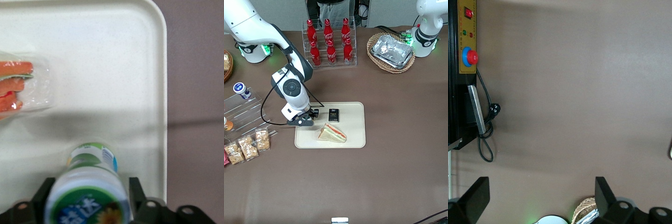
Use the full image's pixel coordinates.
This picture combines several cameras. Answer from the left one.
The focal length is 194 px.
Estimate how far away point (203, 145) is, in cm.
20.2
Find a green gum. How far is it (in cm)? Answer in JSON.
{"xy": [88, 198], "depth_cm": 11.6}
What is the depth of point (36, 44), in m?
0.183
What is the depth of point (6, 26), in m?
0.179
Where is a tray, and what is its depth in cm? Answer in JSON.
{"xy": [108, 62], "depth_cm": 18.6}
